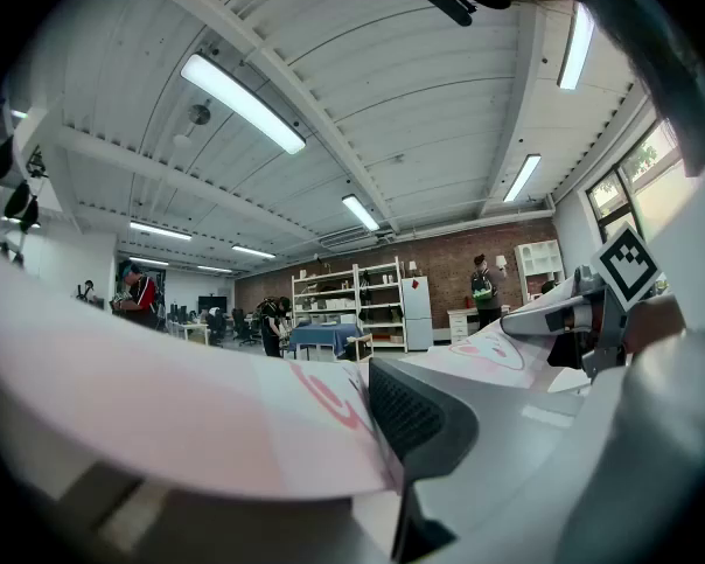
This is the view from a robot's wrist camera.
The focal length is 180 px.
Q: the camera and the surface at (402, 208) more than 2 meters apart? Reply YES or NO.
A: YES.
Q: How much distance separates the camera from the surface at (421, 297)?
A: 3.29 meters.
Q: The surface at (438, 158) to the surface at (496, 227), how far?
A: 2.50 meters.
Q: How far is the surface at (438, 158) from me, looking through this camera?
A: 1.86 meters.
